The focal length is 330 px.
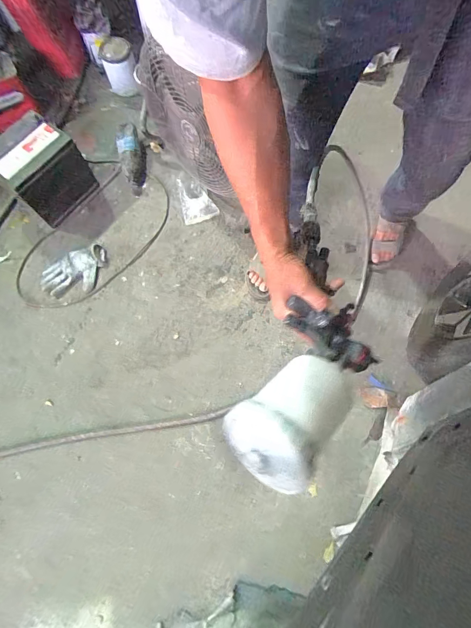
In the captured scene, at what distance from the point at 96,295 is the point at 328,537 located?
2.966 ft

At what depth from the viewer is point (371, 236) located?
3.311 feet

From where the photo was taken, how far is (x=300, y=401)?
32.2cm

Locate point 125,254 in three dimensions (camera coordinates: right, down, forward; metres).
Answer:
(-0.344, -0.187, 1.037)

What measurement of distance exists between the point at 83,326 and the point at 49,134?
1.832 feet

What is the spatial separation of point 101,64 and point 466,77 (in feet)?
3.815

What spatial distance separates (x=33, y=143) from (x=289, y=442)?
1.062m

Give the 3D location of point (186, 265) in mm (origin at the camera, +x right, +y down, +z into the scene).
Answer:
(-152, -152, 1031)

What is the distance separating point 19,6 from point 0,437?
1233 mm

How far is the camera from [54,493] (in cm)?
82.1

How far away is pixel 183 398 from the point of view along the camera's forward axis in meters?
0.923

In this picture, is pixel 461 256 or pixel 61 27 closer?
pixel 461 256

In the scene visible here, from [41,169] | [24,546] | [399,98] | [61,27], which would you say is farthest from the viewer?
[61,27]

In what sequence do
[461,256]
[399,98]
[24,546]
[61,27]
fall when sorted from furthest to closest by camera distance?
[61,27] → [461,256] → [24,546] → [399,98]

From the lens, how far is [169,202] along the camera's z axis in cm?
108.5

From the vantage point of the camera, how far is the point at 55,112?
1.113m

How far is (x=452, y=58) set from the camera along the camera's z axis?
1.462 ft

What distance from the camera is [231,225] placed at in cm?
105.5

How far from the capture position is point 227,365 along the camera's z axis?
0.953 metres

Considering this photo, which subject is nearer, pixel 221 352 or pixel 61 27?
pixel 221 352

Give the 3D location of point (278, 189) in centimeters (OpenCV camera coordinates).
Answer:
(5.6, -16.0, 42.6)

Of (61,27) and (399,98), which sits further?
(61,27)

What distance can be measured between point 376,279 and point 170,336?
0.648 m
